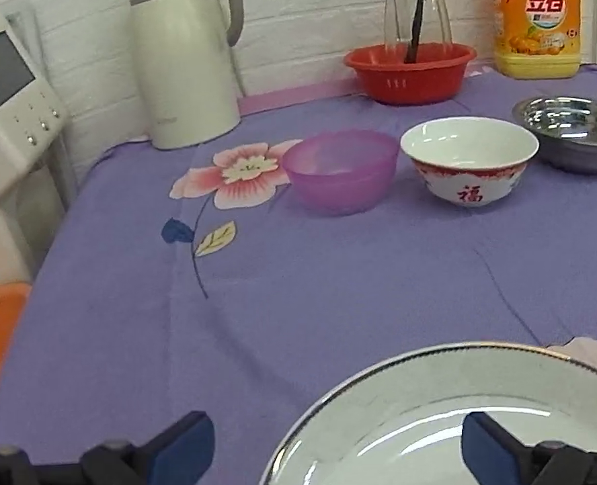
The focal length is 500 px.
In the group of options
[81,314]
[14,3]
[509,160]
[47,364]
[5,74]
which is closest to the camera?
[47,364]

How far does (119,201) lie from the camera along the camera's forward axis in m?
0.54

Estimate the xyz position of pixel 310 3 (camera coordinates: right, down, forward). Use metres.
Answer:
(0.009, -0.371, 0.713)

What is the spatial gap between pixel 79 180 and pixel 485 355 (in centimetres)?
75.9

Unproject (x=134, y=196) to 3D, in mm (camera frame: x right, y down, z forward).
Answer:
(-183, -54, 538)

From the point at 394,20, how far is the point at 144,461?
2.079 ft

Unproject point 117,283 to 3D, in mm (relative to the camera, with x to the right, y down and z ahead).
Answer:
(-148, 30, 392)

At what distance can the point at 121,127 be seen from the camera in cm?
76.2

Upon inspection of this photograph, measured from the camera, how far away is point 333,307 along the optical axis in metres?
0.32

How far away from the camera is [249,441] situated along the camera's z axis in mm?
242

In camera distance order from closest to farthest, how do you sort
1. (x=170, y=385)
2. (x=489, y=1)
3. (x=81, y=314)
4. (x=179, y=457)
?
1. (x=179, y=457)
2. (x=170, y=385)
3. (x=81, y=314)
4. (x=489, y=1)

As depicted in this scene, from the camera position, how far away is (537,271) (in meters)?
0.31

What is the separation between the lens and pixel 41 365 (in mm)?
321

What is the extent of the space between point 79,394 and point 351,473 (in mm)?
193

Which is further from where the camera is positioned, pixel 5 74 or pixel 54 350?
pixel 5 74

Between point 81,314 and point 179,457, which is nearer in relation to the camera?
point 179,457

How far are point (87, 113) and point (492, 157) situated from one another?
0.61 metres

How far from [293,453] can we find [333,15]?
70.2cm

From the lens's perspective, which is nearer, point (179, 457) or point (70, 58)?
point (179, 457)

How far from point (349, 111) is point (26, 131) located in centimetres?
42.5

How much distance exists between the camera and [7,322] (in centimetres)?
58.6

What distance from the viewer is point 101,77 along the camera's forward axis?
0.71 meters

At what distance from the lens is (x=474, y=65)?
77.5cm
